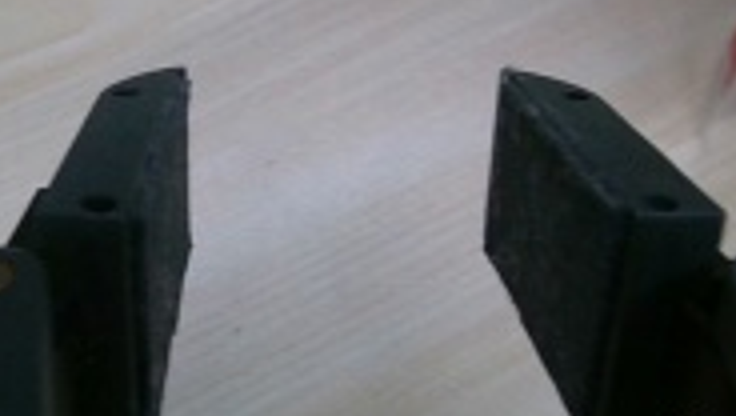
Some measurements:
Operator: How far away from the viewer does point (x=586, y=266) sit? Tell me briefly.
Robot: Point (x=586, y=266) appears at a camera distance of 8.2 cm.
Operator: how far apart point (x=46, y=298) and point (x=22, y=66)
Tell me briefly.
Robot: The distance separating point (x=46, y=298) and point (x=22, y=66) is roughly 12.0 cm.
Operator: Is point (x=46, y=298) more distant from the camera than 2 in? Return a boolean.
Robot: True
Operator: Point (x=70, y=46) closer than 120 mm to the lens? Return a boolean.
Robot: False
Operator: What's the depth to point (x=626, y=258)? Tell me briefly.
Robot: The distance between the lens and point (x=626, y=258) is 7.6 cm.
